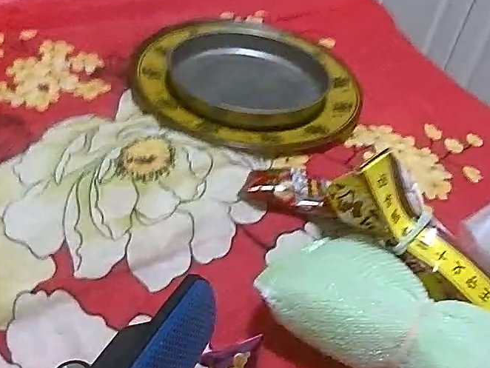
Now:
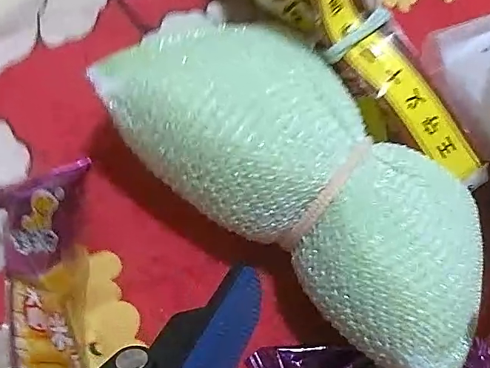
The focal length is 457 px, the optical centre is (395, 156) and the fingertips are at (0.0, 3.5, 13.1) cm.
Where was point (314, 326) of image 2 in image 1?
out of view
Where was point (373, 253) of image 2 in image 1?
[442, 365]
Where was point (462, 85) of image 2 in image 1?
[489, 251]
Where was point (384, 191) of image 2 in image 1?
[446, 329]
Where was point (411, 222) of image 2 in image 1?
[467, 345]
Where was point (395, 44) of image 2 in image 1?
[438, 234]
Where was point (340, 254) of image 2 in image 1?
out of view
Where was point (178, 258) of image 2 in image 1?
out of view
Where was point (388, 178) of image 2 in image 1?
[447, 322]
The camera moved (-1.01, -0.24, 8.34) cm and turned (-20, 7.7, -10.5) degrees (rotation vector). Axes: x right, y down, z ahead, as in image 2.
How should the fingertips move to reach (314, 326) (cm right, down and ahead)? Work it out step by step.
In image 1: out of view, so can't triangulate
Depth ~ 13.7 cm
Right of the camera ~ -2.6 cm
Down from the camera ~ 5.4 cm
Offset = (right, down, depth) - fingertips = (-2.6, 5.4, 13.7) - (0.0, 3.5, 13.1) = (-2.6, 1.9, 0.6) cm
Between the fingers? no
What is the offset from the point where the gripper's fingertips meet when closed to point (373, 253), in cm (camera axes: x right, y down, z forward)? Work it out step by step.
In image 1: (442, 365)
Lens distortion: too large to triangulate
Depth ~ 11.2 cm
Right of the camera = (x - centre x) * depth / focal length = (373 - 395) * 11.2 / 457 = -0.5 cm
Down from the camera = (y - centre y) * depth / focal length = (253 - 156) * 11.2 / 457 = 2.4 cm
Offset = (right, down, depth) - fingertips = (-0.5, 2.4, 11.2) - (0.0, 3.5, 13.1) = (-0.5, -1.1, -1.9) cm
Between the fingers? maybe
